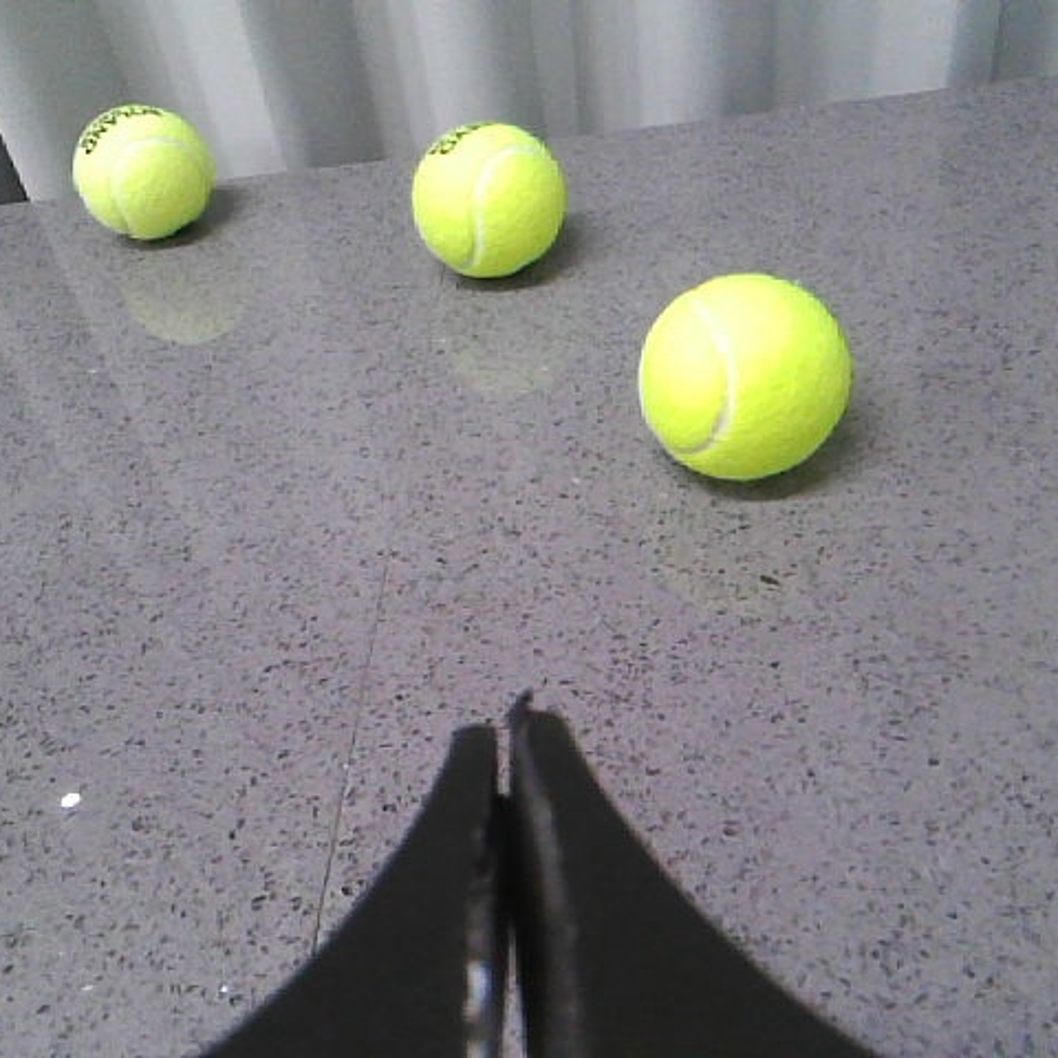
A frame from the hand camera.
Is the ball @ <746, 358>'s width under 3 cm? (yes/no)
No
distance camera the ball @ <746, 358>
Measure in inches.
Around 13.0 in
